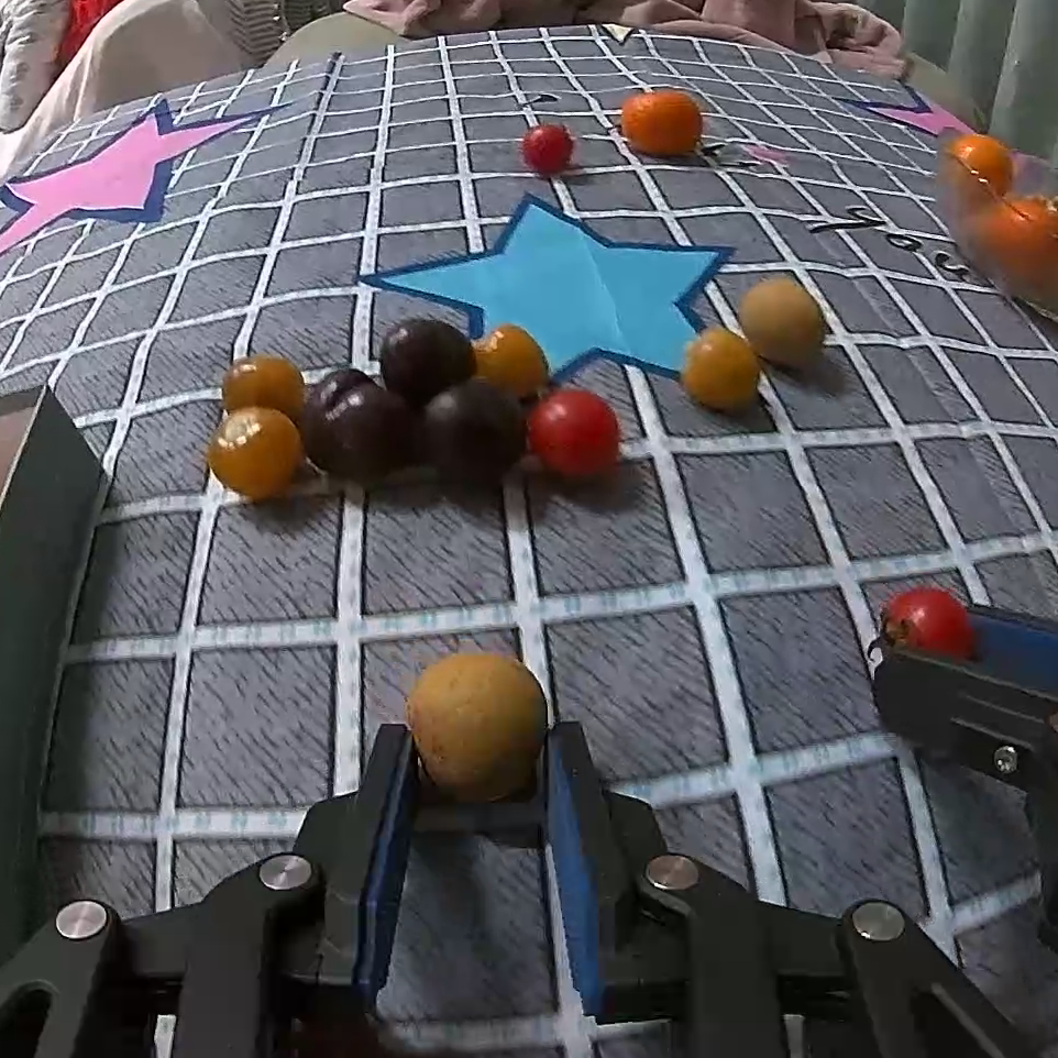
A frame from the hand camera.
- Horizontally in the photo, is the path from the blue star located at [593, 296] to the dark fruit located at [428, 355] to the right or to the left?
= left
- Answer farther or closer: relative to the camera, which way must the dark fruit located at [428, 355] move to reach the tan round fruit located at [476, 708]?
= closer
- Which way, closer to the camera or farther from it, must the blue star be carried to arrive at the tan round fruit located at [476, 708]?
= closer
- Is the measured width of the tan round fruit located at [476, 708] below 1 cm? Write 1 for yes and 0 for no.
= 0
